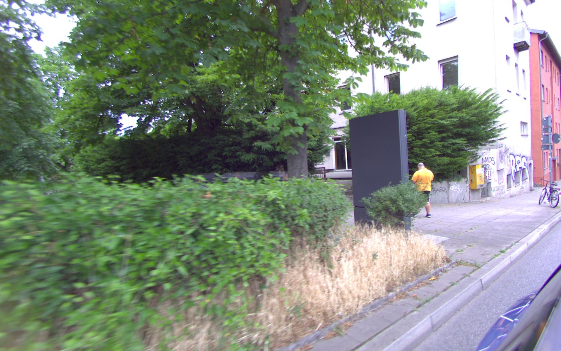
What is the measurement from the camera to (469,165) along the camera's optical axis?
1263cm

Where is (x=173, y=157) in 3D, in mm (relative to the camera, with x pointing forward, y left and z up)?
(11729, 4161, 555)

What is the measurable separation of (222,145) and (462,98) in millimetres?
9315

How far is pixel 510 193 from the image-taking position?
15044 millimetres

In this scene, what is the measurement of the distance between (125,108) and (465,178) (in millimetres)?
13905

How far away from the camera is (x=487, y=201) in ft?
41.9

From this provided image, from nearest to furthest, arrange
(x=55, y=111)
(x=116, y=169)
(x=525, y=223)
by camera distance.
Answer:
(x=525, y=223)
(x=55, y=111)
(x=116, y=169)

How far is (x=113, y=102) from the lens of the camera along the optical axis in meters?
9.99

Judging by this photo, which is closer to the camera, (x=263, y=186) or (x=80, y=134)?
(x=263, y=186)

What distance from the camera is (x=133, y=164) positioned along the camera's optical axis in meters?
12.7

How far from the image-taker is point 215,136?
1070 centimetres

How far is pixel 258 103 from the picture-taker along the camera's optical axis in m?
5.17

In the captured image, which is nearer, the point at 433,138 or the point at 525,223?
the point at 525,223

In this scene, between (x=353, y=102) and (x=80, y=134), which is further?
(x=80, y=134)

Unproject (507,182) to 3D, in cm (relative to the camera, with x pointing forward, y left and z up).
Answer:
(1480, -1177, -49)

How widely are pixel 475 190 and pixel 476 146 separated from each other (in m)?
1.93

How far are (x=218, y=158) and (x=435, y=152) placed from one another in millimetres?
8038

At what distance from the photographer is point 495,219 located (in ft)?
27.1

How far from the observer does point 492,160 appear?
13685mm

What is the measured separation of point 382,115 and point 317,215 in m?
4.35

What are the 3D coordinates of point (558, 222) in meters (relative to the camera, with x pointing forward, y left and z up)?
(8.61, -8.37, -1.43)

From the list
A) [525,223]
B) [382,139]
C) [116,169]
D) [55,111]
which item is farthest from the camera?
[116,169]

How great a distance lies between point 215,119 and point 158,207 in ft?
15.6
